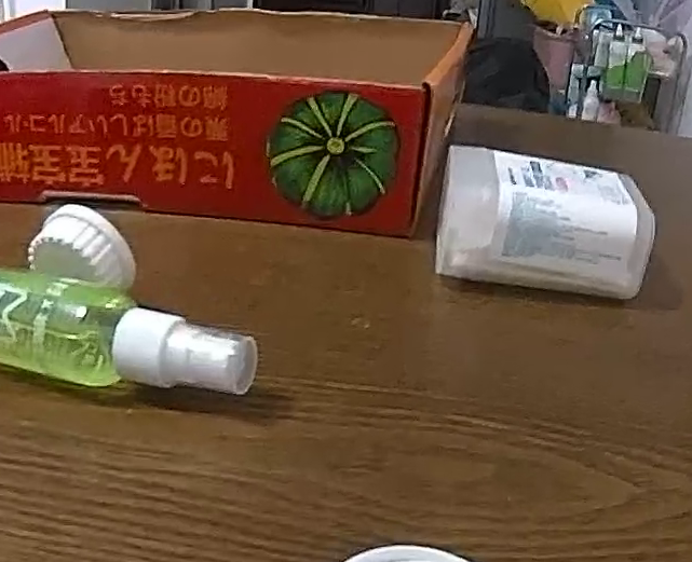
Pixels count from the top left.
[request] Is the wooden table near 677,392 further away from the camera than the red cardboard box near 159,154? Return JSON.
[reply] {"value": false}
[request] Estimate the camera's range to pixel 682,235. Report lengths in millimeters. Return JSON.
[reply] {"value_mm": 389}
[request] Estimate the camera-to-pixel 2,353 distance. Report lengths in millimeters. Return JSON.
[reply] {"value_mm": 245}
